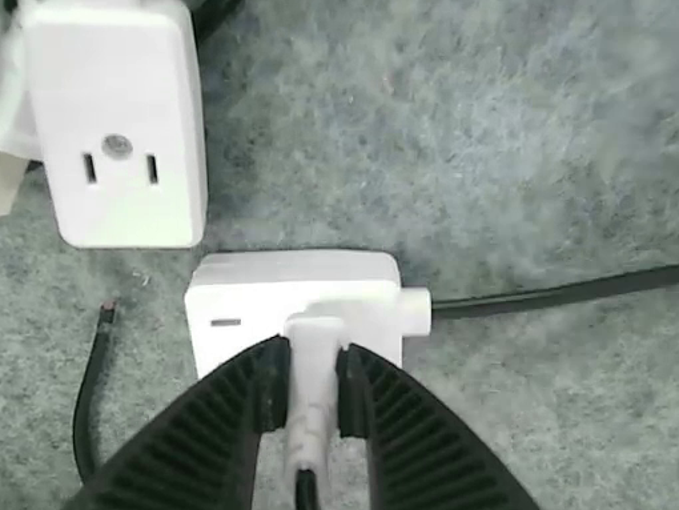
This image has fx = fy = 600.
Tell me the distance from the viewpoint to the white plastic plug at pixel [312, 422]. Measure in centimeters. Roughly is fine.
It's roughly 12 cm from the lens.
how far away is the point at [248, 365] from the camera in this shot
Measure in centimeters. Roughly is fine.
It's about 12 cm away.
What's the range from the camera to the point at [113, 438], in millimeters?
174 mm or so.
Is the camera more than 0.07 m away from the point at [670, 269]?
Yep
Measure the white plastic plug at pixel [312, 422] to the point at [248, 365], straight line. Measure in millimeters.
approx 17 mm
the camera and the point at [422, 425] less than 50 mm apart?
Nope
